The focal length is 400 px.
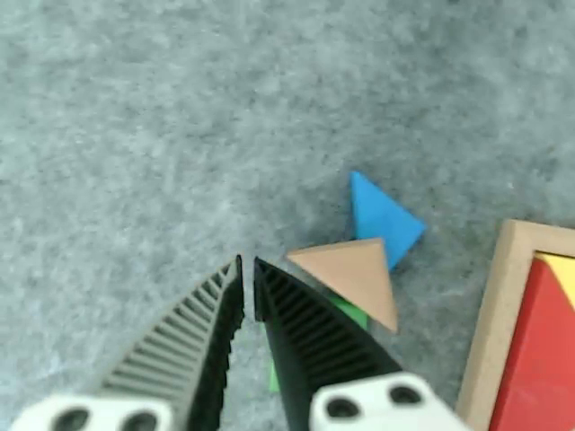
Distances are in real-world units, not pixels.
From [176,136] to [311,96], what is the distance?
0.155 feet

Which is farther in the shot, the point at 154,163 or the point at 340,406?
the point at 154,163

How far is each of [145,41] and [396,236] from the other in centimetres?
10.6

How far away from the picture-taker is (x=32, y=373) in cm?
14.6

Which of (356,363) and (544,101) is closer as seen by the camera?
(356,363)

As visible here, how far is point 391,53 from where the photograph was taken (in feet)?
0.445

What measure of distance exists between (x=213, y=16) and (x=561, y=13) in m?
0.116

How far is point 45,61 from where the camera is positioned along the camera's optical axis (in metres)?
0.132

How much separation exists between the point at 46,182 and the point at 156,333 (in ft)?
0.255

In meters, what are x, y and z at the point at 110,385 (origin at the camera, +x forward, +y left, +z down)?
(0.081, 0.035, 0.033)

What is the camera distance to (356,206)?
5.52 inches

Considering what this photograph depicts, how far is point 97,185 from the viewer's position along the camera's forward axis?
13.8 centimetres

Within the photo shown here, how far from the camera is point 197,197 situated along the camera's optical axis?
0.458ft

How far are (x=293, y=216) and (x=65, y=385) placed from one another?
102 millimetres

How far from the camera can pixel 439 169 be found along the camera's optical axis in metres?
0.142

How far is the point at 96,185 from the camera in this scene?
138 millimetres

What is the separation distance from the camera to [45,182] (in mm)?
137

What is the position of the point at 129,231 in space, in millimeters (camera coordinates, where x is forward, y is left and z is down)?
(140, 54, 4)

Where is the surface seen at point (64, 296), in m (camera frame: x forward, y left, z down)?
(0.142, 0.078, 0.027)

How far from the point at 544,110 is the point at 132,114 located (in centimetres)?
14.0
